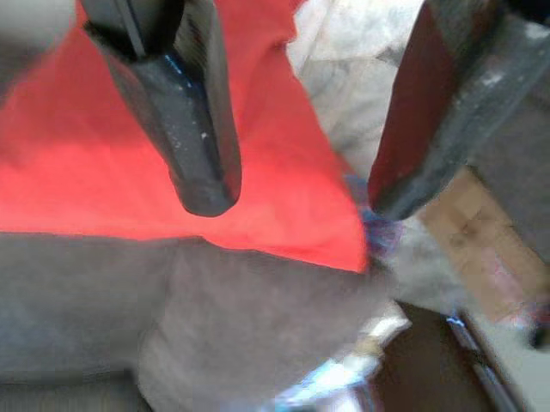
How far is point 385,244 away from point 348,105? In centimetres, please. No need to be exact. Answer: Roughly 35 cm in a straight line.
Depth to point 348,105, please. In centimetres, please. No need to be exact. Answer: Its depth is about 83 cm.
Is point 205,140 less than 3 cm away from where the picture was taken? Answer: no
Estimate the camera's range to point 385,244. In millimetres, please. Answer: Its depth is about 817 mm.
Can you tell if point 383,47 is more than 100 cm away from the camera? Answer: no
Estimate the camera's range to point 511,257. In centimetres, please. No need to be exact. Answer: Close to 89 cm.
